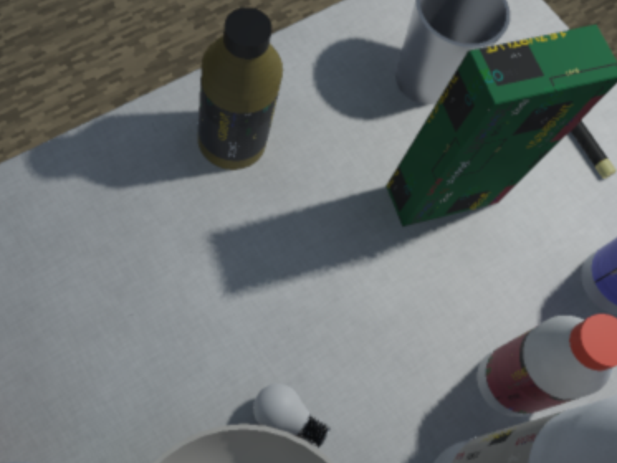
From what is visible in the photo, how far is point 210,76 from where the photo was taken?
46.7cm

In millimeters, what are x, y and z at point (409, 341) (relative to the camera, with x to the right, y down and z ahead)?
(73, 81, 526)

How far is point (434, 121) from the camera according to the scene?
47.4 cm

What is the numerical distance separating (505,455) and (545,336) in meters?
0.092

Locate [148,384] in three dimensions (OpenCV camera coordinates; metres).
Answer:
(-0.111, 0.106, 0.480)

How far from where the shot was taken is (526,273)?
56.4 centimetres

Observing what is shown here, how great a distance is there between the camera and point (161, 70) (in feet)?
4.770

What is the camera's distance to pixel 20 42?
1424mm

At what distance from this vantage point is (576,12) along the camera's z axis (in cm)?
169.9

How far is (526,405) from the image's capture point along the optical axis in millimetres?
483

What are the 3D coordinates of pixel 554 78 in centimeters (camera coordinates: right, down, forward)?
(13.8, -8.6, 41.9)

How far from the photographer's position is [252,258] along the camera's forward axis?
0.530 metres

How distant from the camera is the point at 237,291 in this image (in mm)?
517
